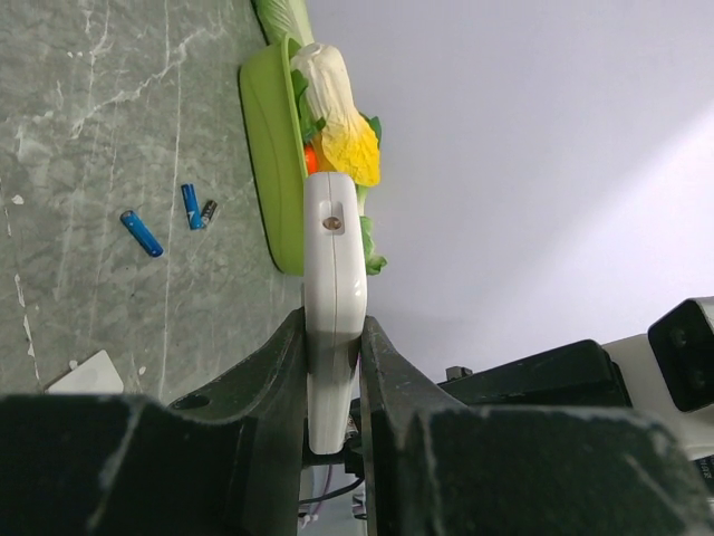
Can you tell if point <677, 239> is more than 0.41 metres away from the camera?
A: No
B: Yes
B: Yes
Tell me how far into the scene the remote at pixel <334, 245> sits, measured from the camera.
A: 0.059 metres
B: 0.120 metres
B: 0.120 metres
What is the range offset of point <609, 211> behind point <112, 111>?
A: 2.976 metres
B: 0.453 metres
C: 1.589 metres
D: 0.849 metres
B: 0.453 metres
So how far away from us is point <145, 327> in this picture?
A: 0.480 metres
B: 0.333 metres
B: 0.333 metres
From the camera's point of view, which is nearer: point <693, 114> or point <86, 152>?
A: point <86, 152>
B: point <693, 114>
A: point <86, 152>
